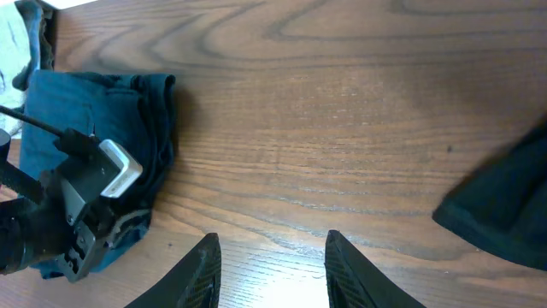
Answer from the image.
Distance from the fingertips to the black garment at pixel 492,210: 20.9 cm.
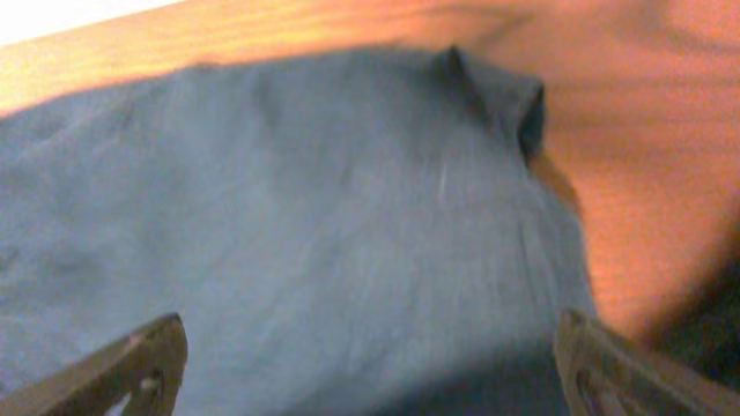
Distance from the fingertips to the black garment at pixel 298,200: 16.7 cm.
